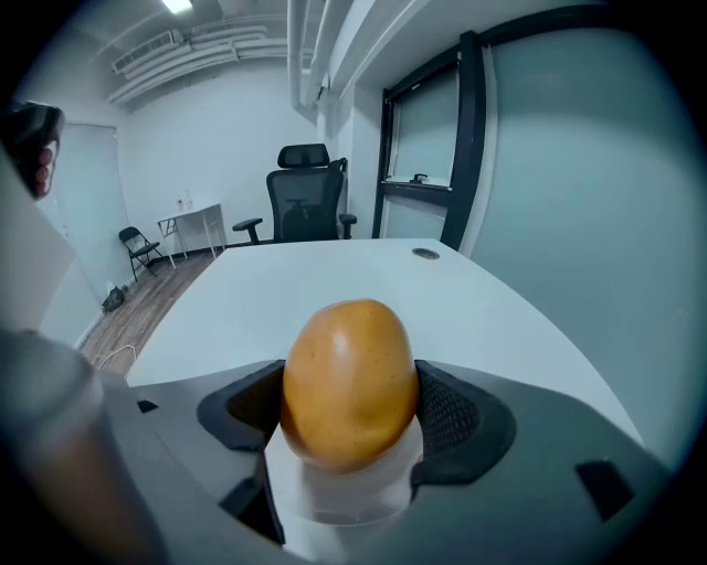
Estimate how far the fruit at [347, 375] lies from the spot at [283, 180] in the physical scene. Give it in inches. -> 51.8
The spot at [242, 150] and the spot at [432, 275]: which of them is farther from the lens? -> spot at [242, 150]
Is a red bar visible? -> no
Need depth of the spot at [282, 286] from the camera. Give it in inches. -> 10.5
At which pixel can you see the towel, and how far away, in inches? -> not visible
